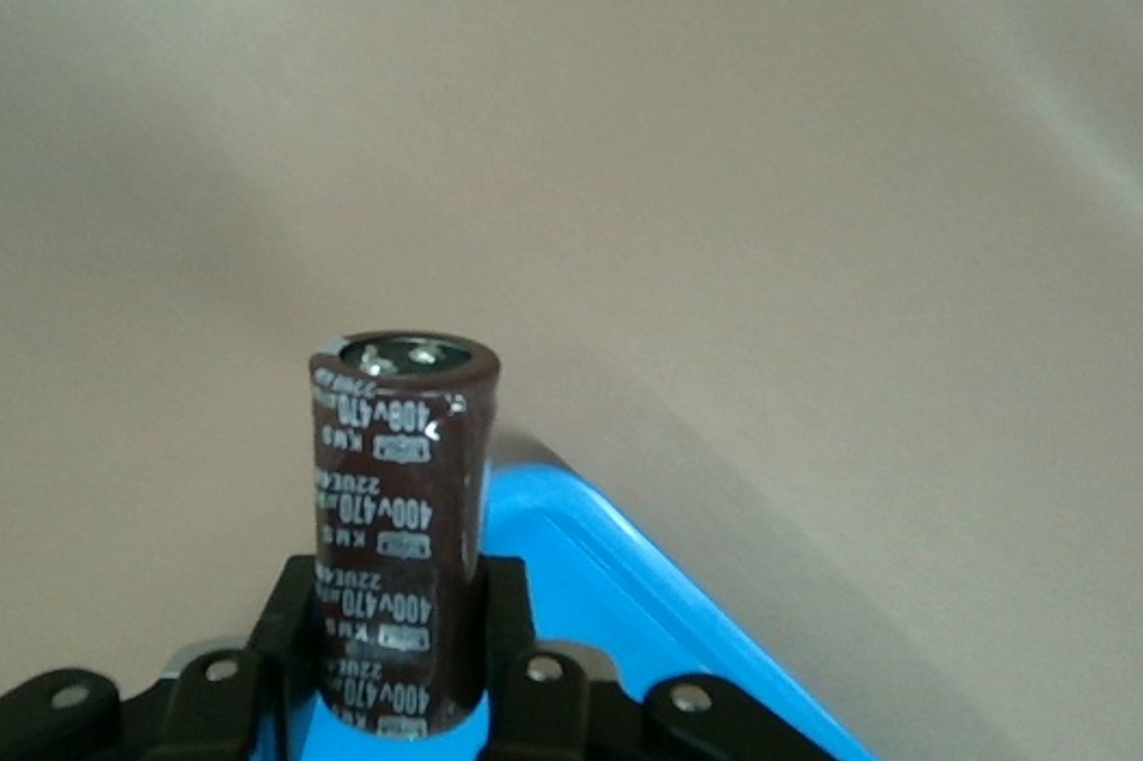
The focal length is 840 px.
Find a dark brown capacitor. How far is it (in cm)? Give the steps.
Position in the image: (395, 501)
Endpoints: (405, 332), (405, 738)
Size in the image = 738 - 332 = 406 px
Physical size ≈ 6.6 cm
Distance = focal length * physical size / size in the image = 840 * 6.6 / 406 = 13.7 cm
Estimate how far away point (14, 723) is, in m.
0.10
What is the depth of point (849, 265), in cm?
33.4
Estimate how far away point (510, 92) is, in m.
0.33
